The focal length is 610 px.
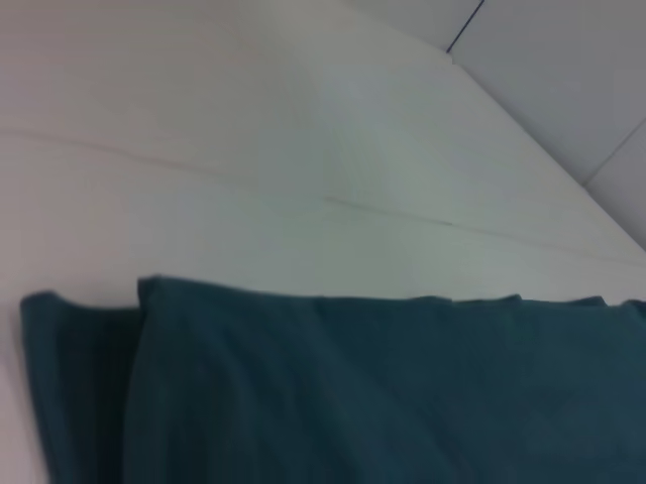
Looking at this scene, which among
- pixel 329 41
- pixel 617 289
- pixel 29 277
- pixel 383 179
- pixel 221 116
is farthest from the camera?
pixel 329 41

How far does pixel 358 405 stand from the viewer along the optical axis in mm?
289

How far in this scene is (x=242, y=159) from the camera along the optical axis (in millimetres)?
458

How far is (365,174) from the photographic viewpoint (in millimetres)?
561

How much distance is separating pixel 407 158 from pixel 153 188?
0.348 meters

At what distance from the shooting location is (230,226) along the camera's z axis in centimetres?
38.5

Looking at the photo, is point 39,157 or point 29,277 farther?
point 39,157

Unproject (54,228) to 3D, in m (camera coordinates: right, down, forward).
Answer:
(-0.128, -0.009, 0.303)

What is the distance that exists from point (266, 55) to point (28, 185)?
0.397m

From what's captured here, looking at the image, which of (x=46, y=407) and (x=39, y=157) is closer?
(x=46, y=407)

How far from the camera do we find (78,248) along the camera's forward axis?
0.988ft

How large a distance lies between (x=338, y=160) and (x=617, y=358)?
0.934 feet

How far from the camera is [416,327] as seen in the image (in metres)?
0.370

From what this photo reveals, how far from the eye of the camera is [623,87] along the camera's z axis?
0.959m

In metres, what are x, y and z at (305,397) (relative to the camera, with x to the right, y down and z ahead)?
(-0.005, 0.065, 0.265)

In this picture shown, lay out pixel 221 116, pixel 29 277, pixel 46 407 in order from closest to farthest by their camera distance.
pixel 46 407 → pixel 29 277 → pixel 221 116

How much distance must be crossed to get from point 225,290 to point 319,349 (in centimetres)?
5.5

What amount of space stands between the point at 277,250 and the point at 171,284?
0.141 metres

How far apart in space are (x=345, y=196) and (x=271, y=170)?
0.071 metres

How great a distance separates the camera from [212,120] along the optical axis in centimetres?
48.1

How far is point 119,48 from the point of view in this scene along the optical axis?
0.487 m

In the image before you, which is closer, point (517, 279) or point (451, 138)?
point (517, 279)

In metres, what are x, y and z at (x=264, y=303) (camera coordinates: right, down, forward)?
(-0.024, 0.027, 0.293)
